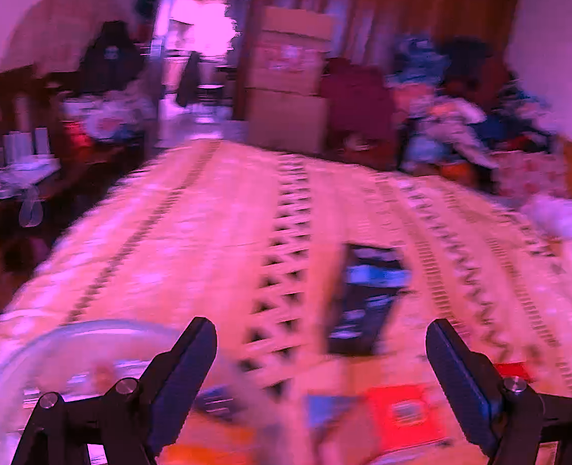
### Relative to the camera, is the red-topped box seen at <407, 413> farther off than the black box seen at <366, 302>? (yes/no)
No

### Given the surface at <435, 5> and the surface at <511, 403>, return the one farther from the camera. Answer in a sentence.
The surface at <435, 5> is the farther one.

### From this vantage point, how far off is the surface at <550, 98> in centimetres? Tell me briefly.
Looks like 125.5 centimetres.

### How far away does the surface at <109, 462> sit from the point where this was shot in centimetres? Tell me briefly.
4.6 centimetres.

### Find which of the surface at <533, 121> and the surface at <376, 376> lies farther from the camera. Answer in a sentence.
My answer is the surface at <533, 121>.

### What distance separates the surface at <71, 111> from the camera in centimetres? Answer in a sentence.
It's roughly 134.2 centimetres from the lens.

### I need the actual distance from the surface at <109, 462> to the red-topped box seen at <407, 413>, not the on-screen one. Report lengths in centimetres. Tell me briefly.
Best guess: 28.8 centimetres.

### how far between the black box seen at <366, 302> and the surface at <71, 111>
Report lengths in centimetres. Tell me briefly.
About 179.5 centimetres apart.

